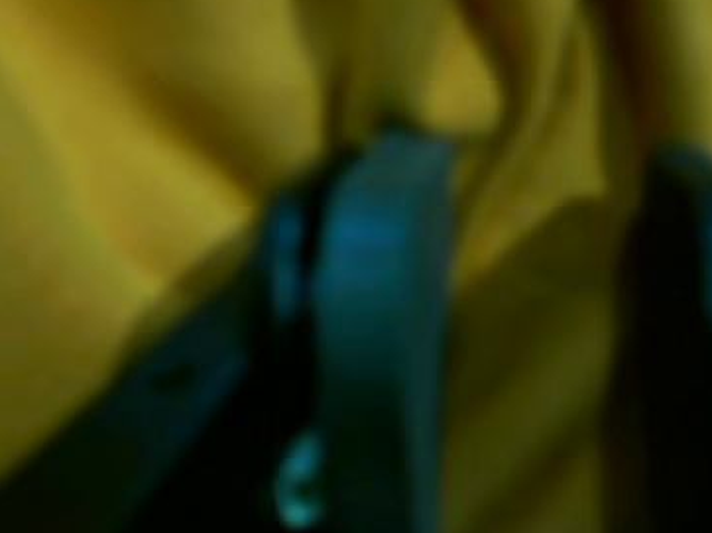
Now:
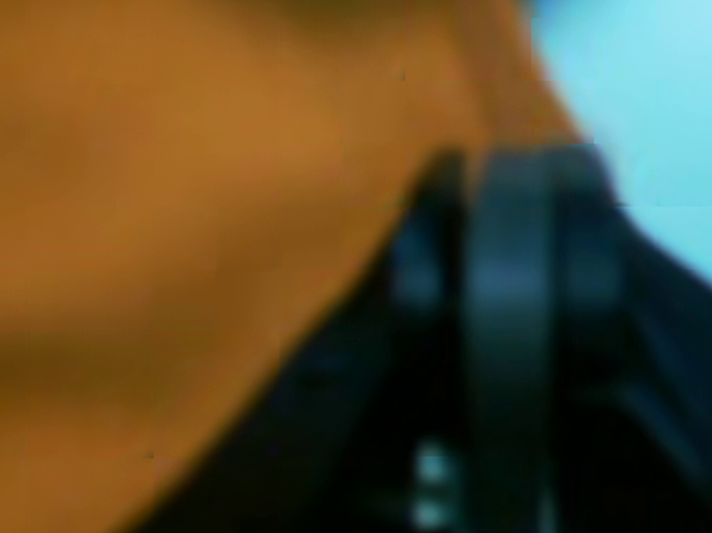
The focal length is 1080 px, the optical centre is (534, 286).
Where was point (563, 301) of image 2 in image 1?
on the gripper
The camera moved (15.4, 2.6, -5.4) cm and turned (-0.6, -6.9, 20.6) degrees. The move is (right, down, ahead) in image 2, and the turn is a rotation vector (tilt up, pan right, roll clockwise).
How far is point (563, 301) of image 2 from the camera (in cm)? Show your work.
In image 1: it moves with the camera, so can't triangulate
Depth ≈ 9.0 cm
